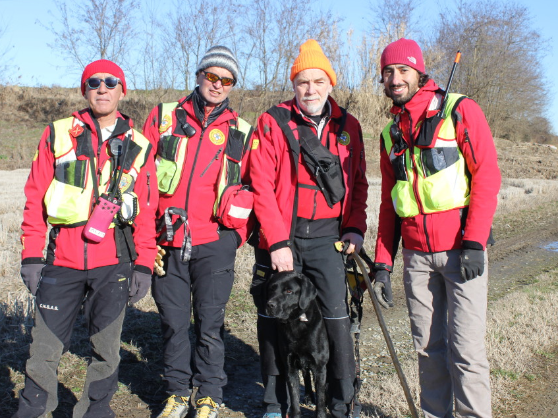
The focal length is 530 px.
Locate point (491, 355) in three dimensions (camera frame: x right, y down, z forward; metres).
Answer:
(1.78, 1.24, 4.43)

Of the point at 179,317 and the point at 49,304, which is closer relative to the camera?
the point at 49,304

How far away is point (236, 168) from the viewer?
3.64 meters

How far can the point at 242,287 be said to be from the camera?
20.7ft

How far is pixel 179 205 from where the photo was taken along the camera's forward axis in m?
3.54

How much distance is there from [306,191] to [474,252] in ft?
3.58

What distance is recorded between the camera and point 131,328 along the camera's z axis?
16.6ft

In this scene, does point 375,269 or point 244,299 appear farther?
point 244,299

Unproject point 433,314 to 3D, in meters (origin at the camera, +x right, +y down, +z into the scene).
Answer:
(0.90, 0.62, 3.09)

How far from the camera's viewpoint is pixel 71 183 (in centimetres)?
305

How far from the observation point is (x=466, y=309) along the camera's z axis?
2.90 meters

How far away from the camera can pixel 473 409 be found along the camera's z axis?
287 cm

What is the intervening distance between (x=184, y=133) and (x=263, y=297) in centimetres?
121

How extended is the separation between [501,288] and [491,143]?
14.6 feet

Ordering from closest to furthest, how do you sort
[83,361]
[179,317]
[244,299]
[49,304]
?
[49,304], [179,317], [83,361], [244,299]

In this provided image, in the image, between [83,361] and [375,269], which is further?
[83,361]

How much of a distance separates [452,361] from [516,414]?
42.7 inches

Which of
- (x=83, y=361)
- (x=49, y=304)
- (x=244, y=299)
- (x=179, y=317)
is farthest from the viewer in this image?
(x=244, y=299)

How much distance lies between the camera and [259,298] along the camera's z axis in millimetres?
3506

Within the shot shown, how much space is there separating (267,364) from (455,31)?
35154 millimetres

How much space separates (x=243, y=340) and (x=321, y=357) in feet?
5.76

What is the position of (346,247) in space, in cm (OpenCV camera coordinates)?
(44, 25, 346)

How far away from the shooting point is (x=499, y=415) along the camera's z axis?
11.9 feet
